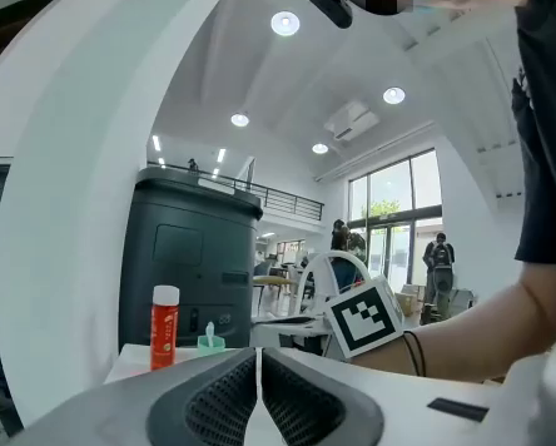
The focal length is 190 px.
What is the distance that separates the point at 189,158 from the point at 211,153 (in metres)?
0.750

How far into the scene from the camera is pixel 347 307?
18.3 centimetres

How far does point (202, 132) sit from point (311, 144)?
3.759 metres

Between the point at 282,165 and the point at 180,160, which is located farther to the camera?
the point at 282,165

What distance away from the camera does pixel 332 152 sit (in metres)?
7.058

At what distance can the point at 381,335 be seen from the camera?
16.4cm

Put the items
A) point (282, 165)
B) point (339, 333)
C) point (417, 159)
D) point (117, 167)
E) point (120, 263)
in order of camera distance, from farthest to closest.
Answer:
point (282, 165)
point (417, 159)
point (120, 263)
point (117, 167)
point (339, 333)

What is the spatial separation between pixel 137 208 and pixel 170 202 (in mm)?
111

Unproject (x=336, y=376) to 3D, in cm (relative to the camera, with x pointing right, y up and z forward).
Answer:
(2.7, -6.3, 6.3)

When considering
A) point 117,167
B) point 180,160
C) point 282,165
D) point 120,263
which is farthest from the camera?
point 282,165

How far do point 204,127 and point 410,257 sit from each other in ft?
23.656

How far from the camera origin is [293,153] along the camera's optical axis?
23.427 feet

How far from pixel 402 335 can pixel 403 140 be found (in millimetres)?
6318

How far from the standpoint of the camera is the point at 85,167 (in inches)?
8.76

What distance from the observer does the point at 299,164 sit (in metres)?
7.325

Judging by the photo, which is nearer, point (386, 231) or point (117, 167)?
point (117, 167)

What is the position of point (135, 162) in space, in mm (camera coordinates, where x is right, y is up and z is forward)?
(-371, 178, 422)

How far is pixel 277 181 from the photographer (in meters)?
6.963

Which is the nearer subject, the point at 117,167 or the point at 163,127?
the point at 117,167

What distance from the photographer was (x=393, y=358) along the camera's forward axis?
17.0cm

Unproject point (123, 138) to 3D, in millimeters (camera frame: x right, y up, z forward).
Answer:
(-314, 193, 314)

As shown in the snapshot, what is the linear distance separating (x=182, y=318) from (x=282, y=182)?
6.788 metres

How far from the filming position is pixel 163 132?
5.175 meters
